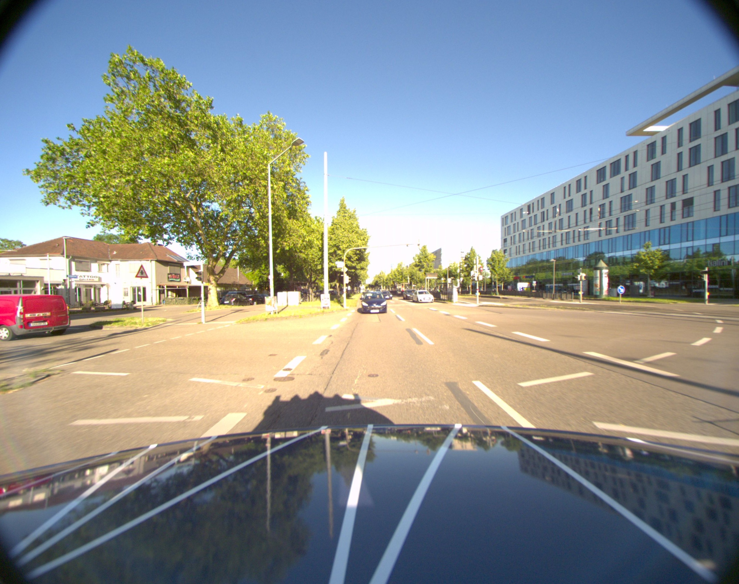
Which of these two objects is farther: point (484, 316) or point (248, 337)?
point (484, 316)

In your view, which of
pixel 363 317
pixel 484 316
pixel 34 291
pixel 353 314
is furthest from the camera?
pixel 34 291

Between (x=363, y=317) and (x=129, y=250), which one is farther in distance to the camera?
(x=129, y=250)

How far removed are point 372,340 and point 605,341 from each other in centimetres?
683

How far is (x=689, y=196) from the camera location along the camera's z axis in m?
36.4

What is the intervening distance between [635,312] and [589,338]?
34.1 feet

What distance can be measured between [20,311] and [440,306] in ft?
76.2

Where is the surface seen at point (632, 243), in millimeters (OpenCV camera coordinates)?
(44456, -8794, 44156)

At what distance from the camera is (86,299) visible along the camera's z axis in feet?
115

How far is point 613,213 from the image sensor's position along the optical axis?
47.3 m

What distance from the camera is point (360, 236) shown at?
2969 cm

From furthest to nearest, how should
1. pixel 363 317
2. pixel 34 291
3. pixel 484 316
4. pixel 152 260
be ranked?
pixel 152 260
pixel 34 291
pixel 363 317
pixel 484 316

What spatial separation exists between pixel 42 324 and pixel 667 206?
66.1 meters

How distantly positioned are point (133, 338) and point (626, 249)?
65.1 meters

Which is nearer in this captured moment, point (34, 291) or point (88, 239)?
point (34, 291)

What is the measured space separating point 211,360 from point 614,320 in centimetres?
1599

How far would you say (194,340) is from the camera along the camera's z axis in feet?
31.8

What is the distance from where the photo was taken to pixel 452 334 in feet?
30.4

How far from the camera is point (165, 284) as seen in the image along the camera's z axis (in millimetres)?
37219

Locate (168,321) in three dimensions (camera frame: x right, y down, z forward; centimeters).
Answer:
(-1249, 166, 1596)

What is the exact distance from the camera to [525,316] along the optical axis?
546 inches

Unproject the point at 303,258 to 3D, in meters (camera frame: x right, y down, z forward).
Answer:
(-7.33, -3.95, 28.37)

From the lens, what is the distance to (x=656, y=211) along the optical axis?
40570 mm
